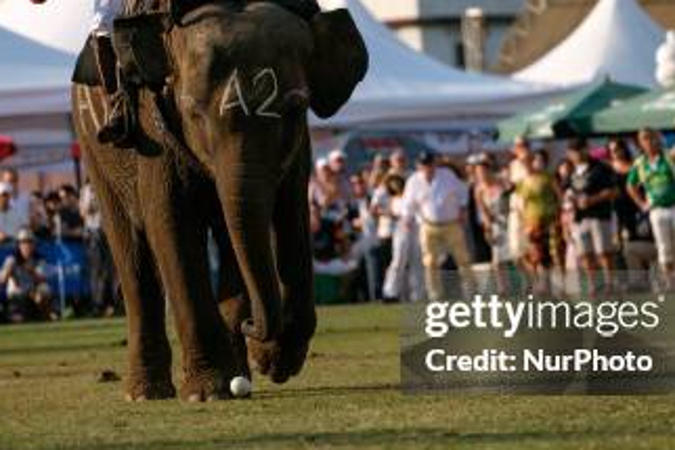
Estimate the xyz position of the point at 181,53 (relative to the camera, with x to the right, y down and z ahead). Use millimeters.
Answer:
(-783, -861, 14260)

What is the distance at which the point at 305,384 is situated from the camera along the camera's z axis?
1611 cm

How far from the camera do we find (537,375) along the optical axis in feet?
45.0

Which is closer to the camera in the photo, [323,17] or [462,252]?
[323,17]

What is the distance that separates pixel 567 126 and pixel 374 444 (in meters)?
27.6

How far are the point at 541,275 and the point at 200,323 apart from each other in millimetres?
2013

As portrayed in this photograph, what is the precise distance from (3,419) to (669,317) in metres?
3.33

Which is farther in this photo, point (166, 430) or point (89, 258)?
point (89, 258)

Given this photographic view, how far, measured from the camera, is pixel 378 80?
1807 inches

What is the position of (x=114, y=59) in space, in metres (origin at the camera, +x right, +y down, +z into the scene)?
(-1.18, -0.87, 15.03)

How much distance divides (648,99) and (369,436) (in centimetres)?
2584

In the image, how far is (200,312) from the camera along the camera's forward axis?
1455 cm

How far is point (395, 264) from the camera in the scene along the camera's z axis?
35.8 meters

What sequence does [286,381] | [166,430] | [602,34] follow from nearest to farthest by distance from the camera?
[166,430] → [286,381] → [602,34]

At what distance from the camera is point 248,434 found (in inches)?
475

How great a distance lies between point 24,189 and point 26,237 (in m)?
17.0

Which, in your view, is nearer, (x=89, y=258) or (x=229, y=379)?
(x=229, y=379)

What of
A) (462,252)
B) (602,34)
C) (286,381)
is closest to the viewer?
(286,381)

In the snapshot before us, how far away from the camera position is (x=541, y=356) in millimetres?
13670

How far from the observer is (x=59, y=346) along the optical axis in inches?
1004

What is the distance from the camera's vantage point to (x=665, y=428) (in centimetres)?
1150

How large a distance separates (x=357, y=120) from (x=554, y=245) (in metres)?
14.0

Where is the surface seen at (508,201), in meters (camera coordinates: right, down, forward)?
(2.17, -0.29, 36.23)
